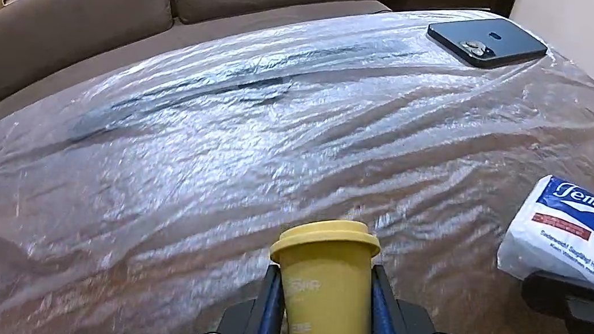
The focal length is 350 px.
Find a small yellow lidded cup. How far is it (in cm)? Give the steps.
Pixel: (326, 297)
Opposite edges: (283, 295), (371, 288)
Size in the image = √((371 - 283)² + (295 - 288)²) = 88 px
Physical size ≈ 2.7 cm
Distance from the camera = focal length · physical size / size in the image = 350 · 2.7 / 88 = 10.7 cm
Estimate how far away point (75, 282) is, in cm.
12.5
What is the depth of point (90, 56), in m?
1.046
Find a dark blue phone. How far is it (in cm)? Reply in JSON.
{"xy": [487, 43], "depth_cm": 27.5}
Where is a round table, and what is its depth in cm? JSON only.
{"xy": [212, 177], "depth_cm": 16.6}
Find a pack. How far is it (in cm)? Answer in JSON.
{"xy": [564, 231], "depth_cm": 10.5}
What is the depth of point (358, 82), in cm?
22.2
